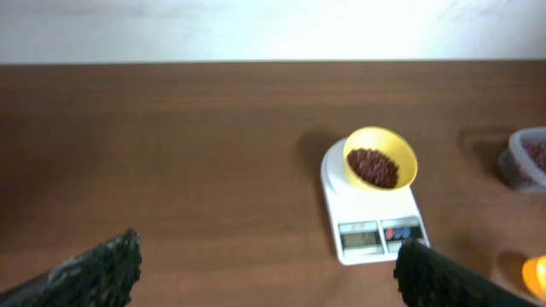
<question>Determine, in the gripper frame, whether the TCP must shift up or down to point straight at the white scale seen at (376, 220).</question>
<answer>Down</answer>
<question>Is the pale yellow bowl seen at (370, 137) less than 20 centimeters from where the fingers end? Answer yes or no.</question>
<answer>No</answer>
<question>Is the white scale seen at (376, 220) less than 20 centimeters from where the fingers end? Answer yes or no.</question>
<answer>No</answer>
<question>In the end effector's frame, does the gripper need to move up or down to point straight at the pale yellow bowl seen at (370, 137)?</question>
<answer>Down</answer>
